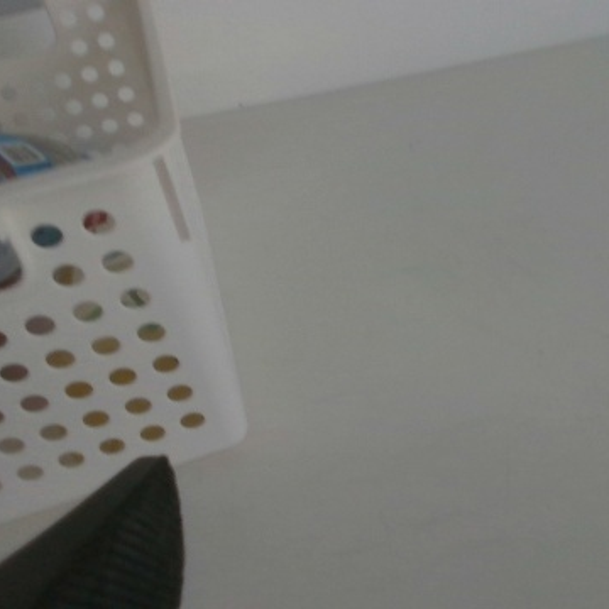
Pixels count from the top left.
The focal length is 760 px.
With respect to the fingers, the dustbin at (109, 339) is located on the left.
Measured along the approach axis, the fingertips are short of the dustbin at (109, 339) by 13cm.
